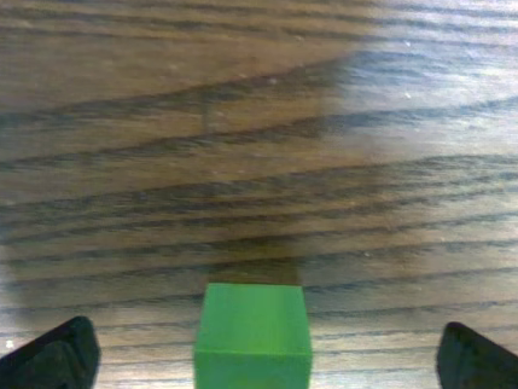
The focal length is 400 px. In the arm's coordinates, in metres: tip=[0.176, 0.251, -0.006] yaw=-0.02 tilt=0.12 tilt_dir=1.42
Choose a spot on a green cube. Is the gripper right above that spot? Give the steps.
Green cube: pixel (251, 349)
Where the gripper would land: (266, 341)
Offset right in the picture ≈ -0.003 m
Offset up in the picture ≈ 0.008 m (measured parallel to the ground, though from here the point appears below the landing spot)
Picture right, in the arm's axes = (cos(yaw), sin(yaw)) = (cos(-0.02), sin(-0.02)) = (1.000, -0.020)
Picture up, in the arm's axes = (-sin(yaw), cos(yaw)) = (0.020, 1.000)
Move = offset right × picture right + offset up × picture up = -0.003 × (1.000, -0.020) + 0.008 × (0.020, 1.000) = (-0.003, 0.008) m
Goal = tip + move = (0.176, 0.251) + (-0.003, 0.008) = (0.173, 0.259) m
Distance to move = √((-0.003)² + 0.008²) = 0.009 m
Lined up (within 0.02 m)? 0.009 < 0.02, so yes
